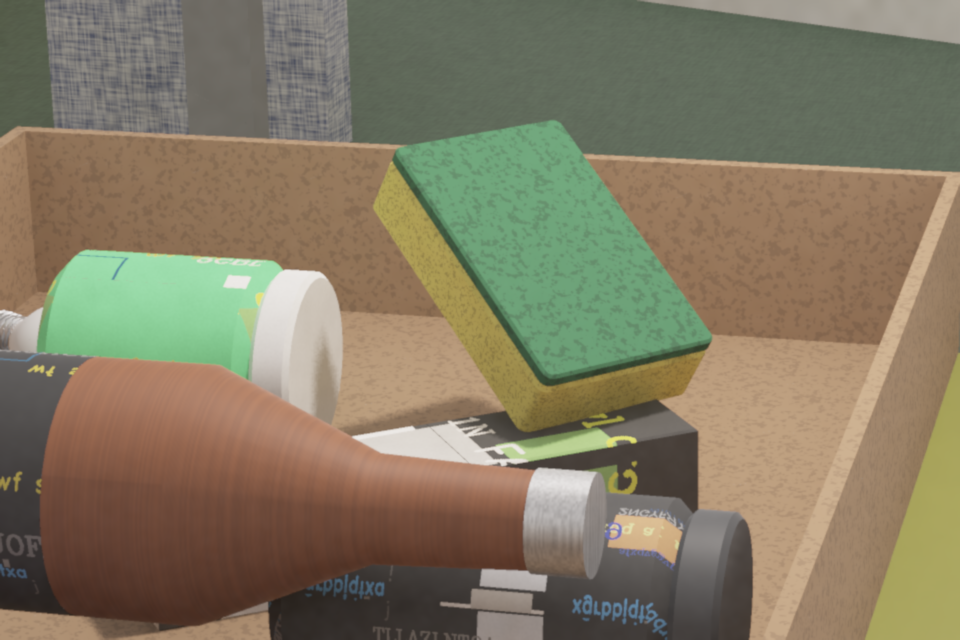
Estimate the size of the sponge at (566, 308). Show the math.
True size ≈ 11.6 cm
Opposite edges: (454, 137), (630, 405)
Size in pixels = √((630 − 454)² + (405 − 137)²) = 321 px
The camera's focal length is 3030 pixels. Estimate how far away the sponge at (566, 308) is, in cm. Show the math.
Distance from the camera = focal length × true size / size in pixels = 3030 × 11.6 / 321 = 109.5 cm
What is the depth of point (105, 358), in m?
0.882
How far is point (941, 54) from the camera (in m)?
4.671
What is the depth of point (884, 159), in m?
4.147
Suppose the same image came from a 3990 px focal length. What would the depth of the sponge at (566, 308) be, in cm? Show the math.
Distance from the camera = focal length × true size / size in pixels = 3990 × 11.6 / 321 = 144.2 cm
